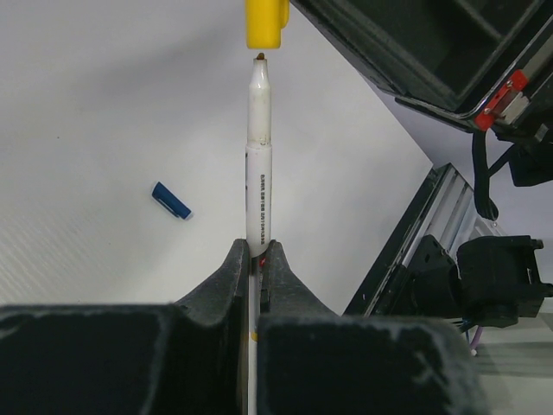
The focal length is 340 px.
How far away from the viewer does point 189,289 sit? 12.0 inches
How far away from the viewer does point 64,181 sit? 11.2 inches
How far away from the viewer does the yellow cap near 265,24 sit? 4.0 inches
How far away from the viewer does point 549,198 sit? 22.2 inches
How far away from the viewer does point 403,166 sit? 21.6 inches
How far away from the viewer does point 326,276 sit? 15.3 inches
